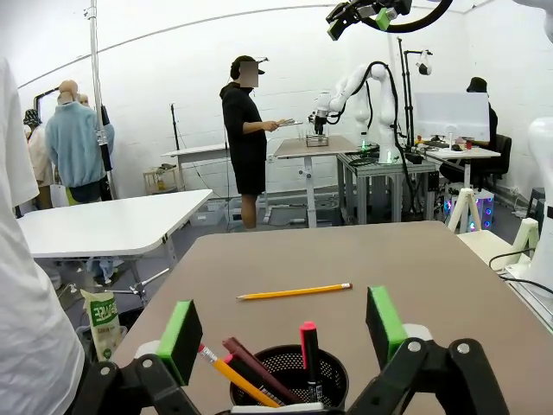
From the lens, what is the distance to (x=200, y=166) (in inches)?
161.63

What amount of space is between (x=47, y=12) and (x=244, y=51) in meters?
3.673

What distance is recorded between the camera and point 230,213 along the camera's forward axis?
12.382 ft

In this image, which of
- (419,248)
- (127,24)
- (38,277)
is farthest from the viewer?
(127,24)

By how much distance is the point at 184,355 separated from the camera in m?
0.119

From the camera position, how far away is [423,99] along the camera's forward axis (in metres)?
2.183

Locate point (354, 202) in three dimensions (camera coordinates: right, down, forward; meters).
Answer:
(0.694, -0.110, 2.796)

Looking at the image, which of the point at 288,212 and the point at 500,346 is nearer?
the point at 500,346

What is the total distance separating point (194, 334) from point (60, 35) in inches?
223.00

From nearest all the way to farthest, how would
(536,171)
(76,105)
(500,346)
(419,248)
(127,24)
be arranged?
(500,346) → (419,248) → (76,105) → (536,171) → (127,24)

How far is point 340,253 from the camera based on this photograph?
23.72 inches

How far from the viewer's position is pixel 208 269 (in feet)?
1.944

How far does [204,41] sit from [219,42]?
21.9 centimetres

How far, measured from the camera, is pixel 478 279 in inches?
17.49

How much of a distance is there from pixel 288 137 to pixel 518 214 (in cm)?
297.4

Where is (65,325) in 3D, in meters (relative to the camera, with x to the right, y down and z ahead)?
(-0.365, 0.189, 0.427)

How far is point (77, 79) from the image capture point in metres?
3.787

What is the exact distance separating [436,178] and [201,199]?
70.37 inches

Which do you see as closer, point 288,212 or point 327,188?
point 288,212

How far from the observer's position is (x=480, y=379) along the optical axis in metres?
0.074

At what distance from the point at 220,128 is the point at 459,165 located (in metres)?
2.902

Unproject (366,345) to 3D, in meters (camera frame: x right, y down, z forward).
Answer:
(0.109, 0.162, 0.356)

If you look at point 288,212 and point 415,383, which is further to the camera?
point 288,212
